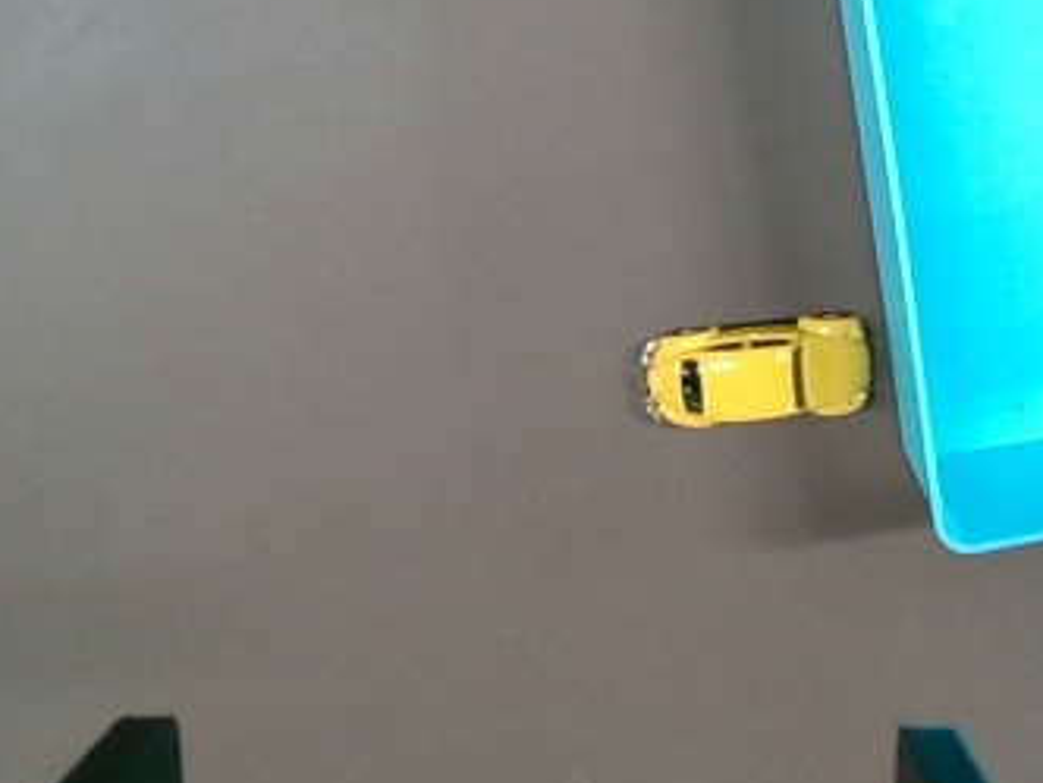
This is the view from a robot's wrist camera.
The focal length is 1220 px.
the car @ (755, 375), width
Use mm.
About 46mm.
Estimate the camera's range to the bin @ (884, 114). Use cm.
Looks like 50.0cm.
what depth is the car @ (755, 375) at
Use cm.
Roughly 57.4cm.
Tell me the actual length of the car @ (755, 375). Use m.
0.110m or so.
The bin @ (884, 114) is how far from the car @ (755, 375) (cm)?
It's about 14.1cm.
